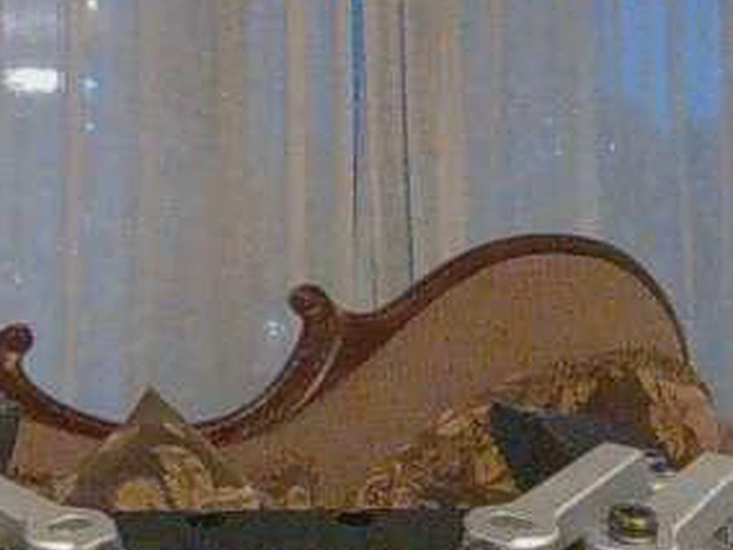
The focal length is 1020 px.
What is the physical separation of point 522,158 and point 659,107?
17.93 inches

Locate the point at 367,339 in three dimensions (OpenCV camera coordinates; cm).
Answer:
(-0.4, 12.5, 205.7)

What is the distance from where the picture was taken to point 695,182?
9.980 ft

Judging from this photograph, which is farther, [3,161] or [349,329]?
[3,161]

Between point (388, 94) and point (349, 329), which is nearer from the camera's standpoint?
point (349, 329)

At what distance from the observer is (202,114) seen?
2562 mm

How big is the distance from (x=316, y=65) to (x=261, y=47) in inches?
5.98

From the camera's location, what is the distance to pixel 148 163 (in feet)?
8.275

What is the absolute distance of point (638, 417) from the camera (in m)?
1.891

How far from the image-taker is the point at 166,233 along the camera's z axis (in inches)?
100.14

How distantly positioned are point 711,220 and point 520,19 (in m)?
0.791

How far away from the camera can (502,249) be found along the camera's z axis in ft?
7.032

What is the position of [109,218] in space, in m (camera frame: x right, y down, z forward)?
(-0.646, -0.142, 2.497)

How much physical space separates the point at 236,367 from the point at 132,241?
0.417 meters

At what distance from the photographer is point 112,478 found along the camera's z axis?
155.7 centimetres

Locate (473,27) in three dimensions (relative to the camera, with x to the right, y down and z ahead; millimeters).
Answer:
(288, -684, 2827)

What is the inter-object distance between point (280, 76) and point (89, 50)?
0.499 metres

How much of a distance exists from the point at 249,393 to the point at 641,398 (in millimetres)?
1041

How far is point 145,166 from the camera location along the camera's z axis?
99.26 inches

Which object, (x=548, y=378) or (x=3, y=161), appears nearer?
(x=548, y=378)

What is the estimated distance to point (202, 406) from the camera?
2.558 meters
